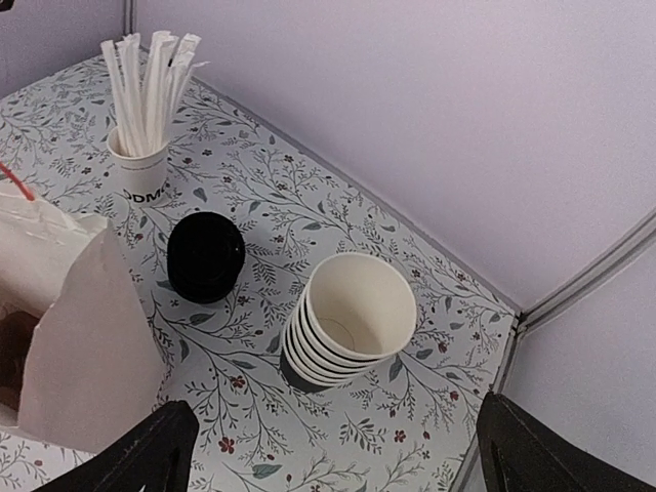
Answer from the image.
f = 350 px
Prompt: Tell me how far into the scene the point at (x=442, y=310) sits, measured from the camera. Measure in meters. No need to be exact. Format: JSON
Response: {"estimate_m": 0.52}

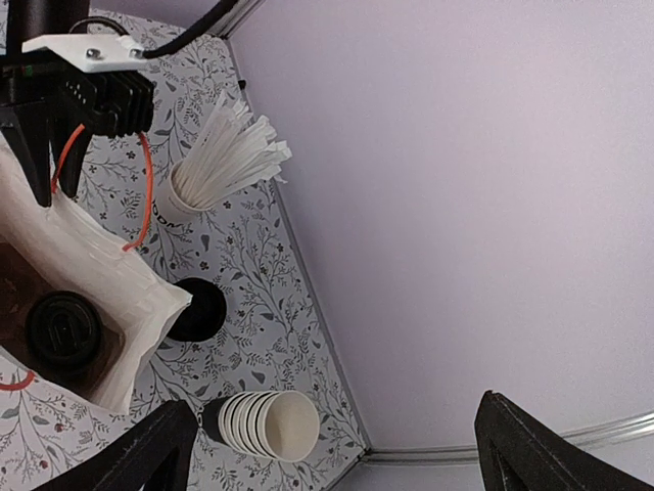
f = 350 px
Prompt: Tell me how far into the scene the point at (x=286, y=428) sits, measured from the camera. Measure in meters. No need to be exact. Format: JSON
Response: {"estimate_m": 0.39}

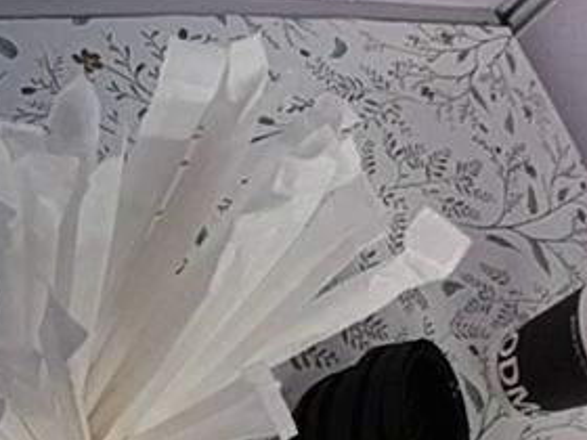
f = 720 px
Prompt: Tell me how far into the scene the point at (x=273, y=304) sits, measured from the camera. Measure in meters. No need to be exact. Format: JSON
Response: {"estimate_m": 0.16}

